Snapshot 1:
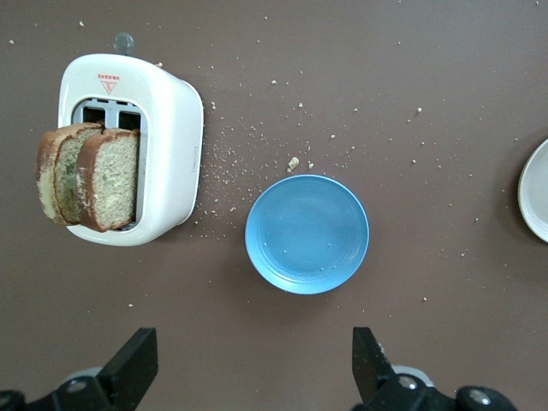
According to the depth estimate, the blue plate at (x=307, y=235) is 22 inches from the camera.
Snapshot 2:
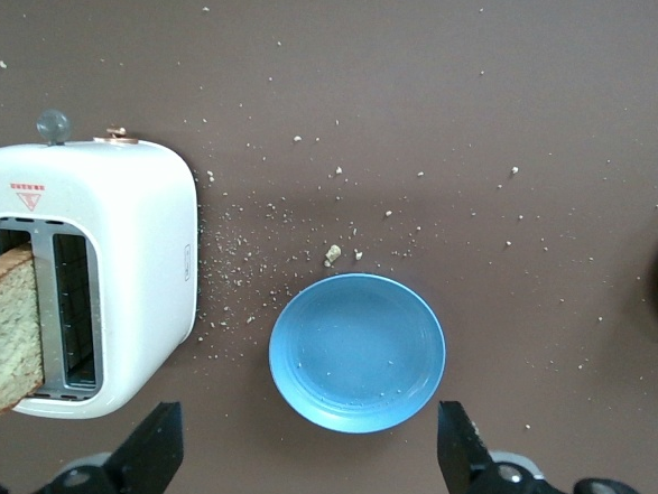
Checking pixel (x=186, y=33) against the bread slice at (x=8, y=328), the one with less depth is the bread slice at (x=8, y=328).
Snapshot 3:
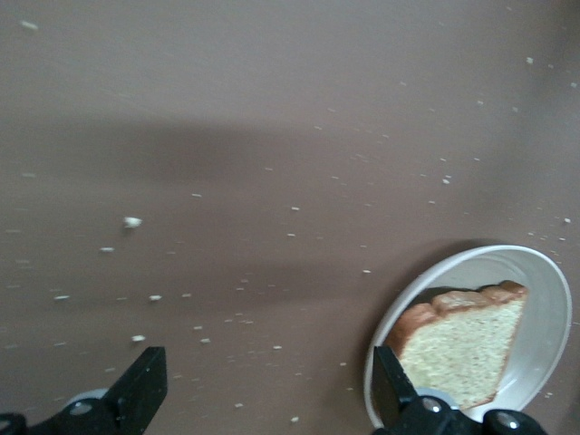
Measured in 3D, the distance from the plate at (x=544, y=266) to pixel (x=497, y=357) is 4 inches.
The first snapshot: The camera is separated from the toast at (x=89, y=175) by 12 inches.
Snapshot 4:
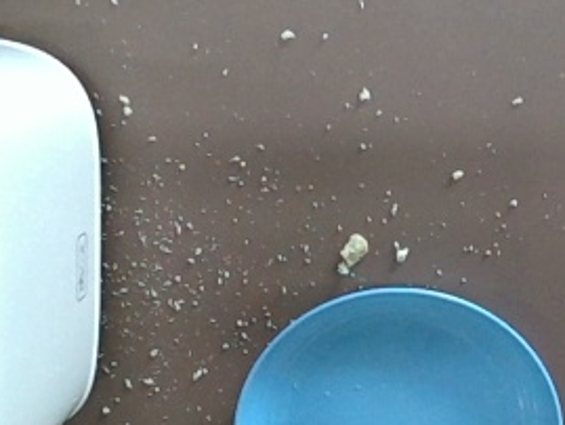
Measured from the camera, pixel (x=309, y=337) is 19 inches away.
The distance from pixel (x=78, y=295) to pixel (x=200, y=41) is 6 inches.
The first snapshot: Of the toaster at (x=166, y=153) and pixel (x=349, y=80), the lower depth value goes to the toaster at (x=166, y=153).
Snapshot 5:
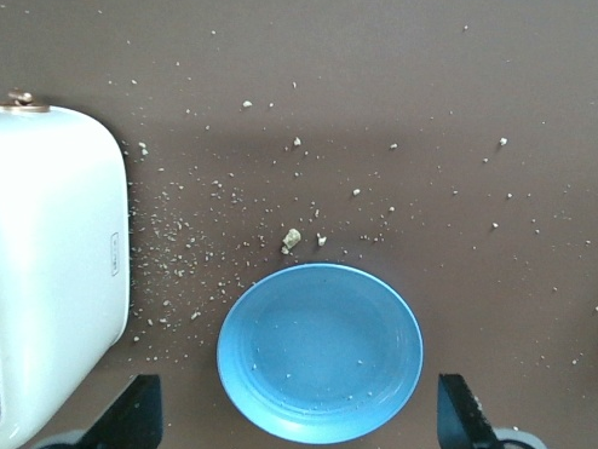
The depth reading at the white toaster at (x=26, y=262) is 12 inches.
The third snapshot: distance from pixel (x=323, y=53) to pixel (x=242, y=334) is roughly 8 inches
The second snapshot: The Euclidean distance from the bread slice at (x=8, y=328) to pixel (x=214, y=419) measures 11 inches.
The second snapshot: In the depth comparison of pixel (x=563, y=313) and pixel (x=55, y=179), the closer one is pixel (x=55, y=179).
